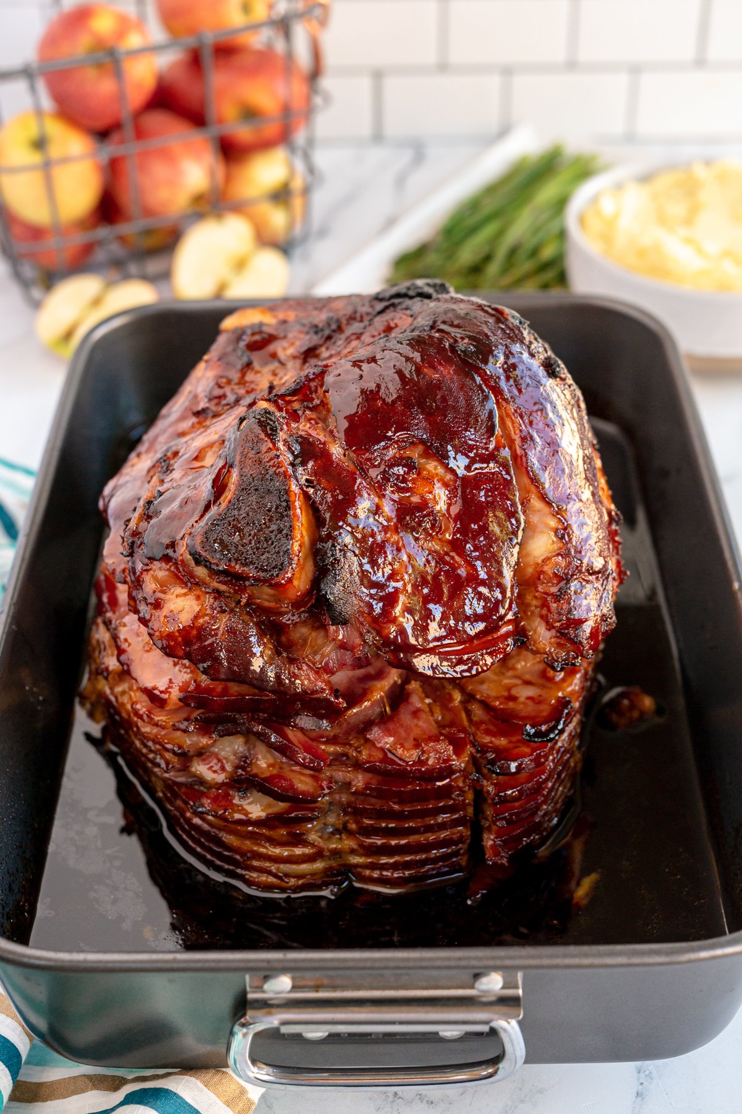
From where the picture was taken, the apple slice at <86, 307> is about 85.8 centimetres away.
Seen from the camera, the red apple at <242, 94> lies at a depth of 89.8 centimetres.
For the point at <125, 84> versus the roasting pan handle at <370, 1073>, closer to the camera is the roasting pan handle at <370, 1073>.
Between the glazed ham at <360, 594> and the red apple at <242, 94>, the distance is 43.2 centimetres.
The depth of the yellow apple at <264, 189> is 93.1 centimetres.
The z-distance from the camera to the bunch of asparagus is 92.8 centimetres.
